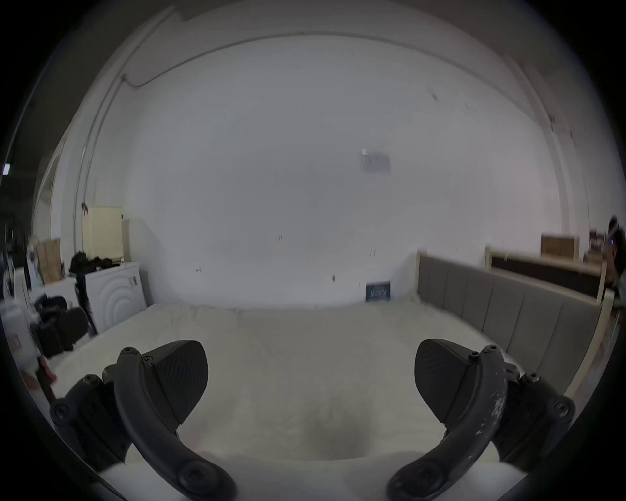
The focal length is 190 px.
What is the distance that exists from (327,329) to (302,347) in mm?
188

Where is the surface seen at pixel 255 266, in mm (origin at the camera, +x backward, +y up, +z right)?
(-1211, -107, -387)

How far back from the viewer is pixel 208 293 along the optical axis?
48.29 inches

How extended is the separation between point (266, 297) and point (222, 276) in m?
0.36

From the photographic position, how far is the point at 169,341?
0.66 metres

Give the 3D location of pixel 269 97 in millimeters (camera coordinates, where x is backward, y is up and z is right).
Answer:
(-1094, 1198, -340)

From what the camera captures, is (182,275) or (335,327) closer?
(335,327)

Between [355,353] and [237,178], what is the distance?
125.0 cm

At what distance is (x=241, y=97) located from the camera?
1086mm

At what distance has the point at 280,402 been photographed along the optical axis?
417 mm

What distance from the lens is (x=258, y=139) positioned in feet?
3.71

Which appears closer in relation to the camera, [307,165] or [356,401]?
[356,401]

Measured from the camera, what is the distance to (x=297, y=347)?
714mm

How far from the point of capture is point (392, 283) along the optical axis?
1.23 m

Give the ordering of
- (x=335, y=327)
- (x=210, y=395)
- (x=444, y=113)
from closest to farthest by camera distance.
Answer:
(x=210, y=395) < (x=335, y=327) < (x=444, y=113)

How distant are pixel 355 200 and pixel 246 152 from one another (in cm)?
83.7

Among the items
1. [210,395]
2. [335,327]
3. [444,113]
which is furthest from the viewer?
[444,113]

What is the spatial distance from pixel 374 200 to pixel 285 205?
1.963 feet

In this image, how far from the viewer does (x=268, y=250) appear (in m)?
1.20

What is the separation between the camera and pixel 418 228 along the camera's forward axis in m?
1.19

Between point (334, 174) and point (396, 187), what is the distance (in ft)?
1.47

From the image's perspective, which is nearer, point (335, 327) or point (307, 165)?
point (335, 327)

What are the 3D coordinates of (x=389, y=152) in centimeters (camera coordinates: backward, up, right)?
(-114.6, 70.9, 55.2)
